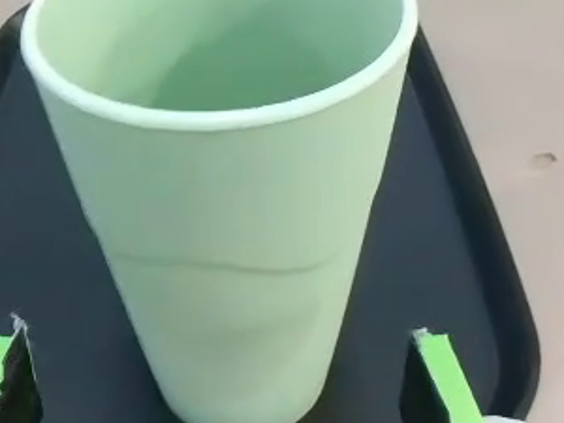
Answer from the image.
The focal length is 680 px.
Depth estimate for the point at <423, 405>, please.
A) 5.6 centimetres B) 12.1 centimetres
B)
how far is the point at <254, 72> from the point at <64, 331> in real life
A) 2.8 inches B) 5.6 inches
B)
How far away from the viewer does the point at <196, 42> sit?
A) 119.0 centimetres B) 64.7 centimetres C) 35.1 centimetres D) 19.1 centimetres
D)
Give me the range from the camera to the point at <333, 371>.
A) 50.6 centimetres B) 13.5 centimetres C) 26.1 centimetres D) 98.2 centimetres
C)
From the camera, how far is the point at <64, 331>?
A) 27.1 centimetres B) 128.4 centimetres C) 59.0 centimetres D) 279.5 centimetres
A)
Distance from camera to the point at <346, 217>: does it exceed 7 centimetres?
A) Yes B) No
A)
